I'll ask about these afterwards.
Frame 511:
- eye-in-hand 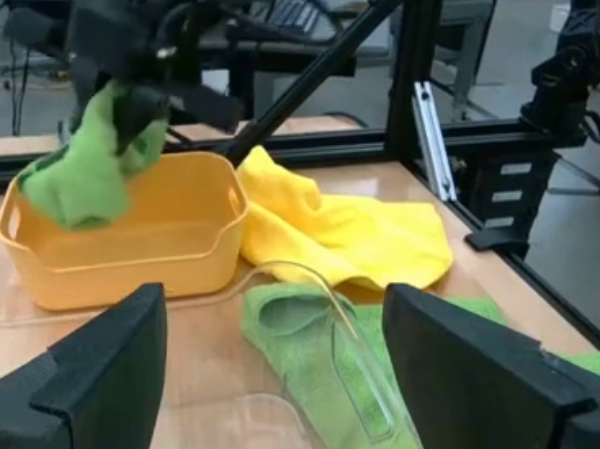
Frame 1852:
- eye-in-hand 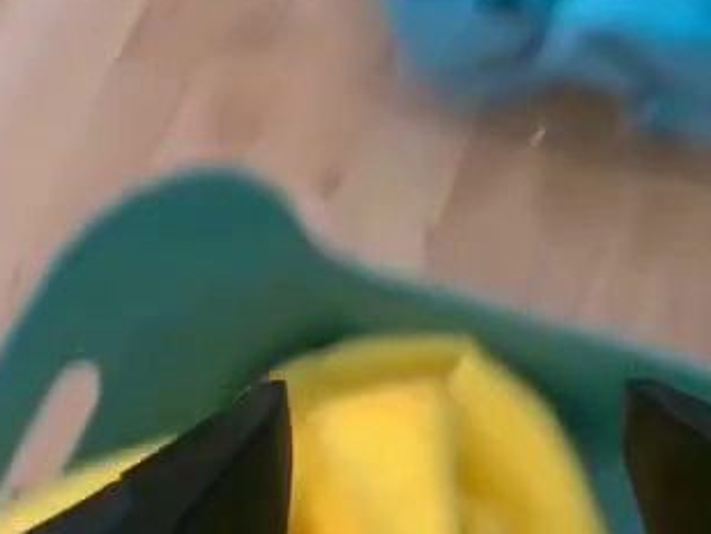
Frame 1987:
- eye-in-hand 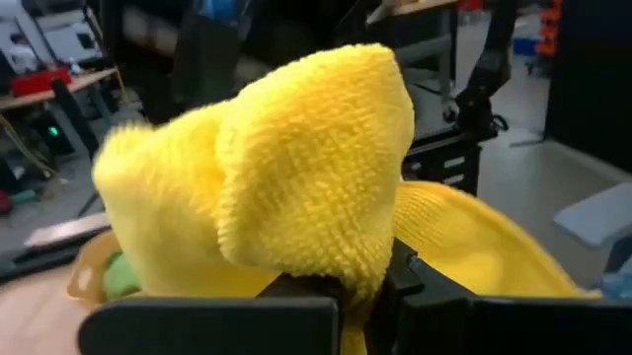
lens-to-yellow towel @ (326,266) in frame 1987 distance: 66 millimetres
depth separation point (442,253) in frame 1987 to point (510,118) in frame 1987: 2454 millimetres
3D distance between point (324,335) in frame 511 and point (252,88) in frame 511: 751 millimetres
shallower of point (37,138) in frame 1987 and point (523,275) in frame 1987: point (523,275) in frame 1987
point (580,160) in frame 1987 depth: 1897 millimetres
